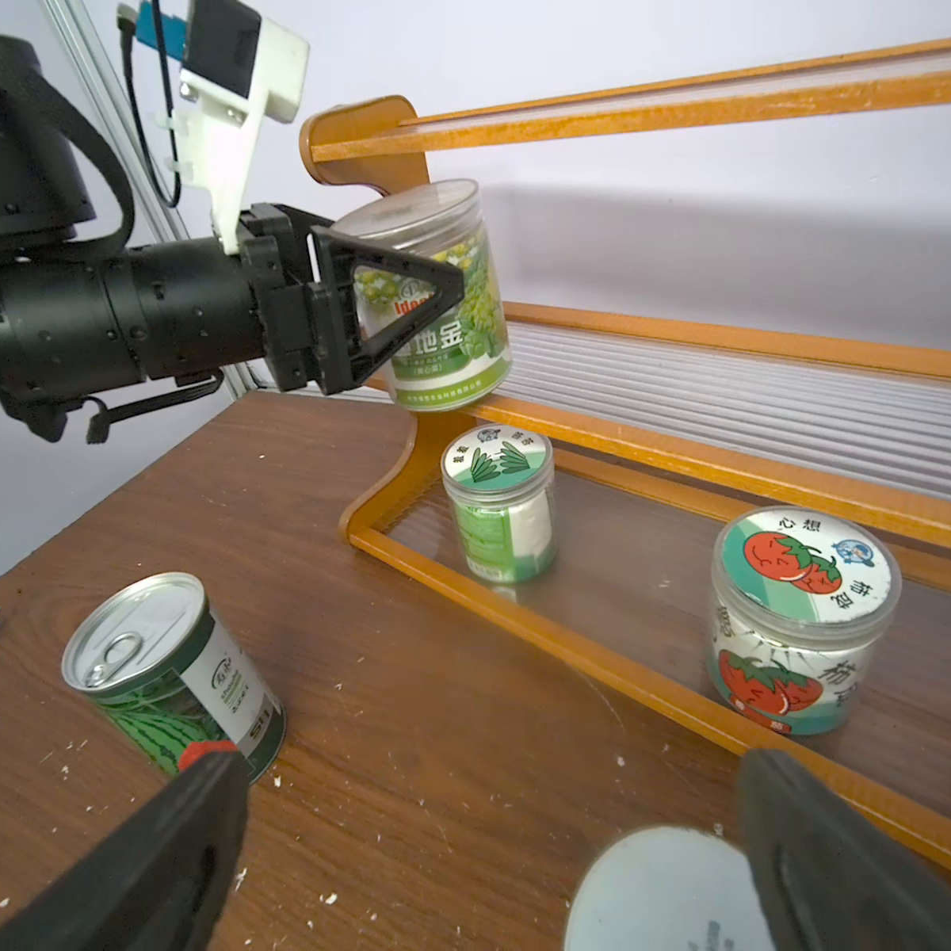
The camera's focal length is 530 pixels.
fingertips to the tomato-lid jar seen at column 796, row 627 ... 22.1cm
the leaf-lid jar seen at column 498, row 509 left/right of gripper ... Right
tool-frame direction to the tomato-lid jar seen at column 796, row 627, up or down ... Down
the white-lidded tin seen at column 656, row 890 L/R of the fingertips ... Right
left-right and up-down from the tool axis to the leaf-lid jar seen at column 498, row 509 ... 2.0cm right, 9.7cm down
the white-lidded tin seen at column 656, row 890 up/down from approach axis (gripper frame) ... 11.7cm down
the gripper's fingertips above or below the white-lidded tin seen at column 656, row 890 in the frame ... Above
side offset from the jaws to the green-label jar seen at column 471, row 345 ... 0.1cm right
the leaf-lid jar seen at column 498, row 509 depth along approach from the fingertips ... 26.3cm
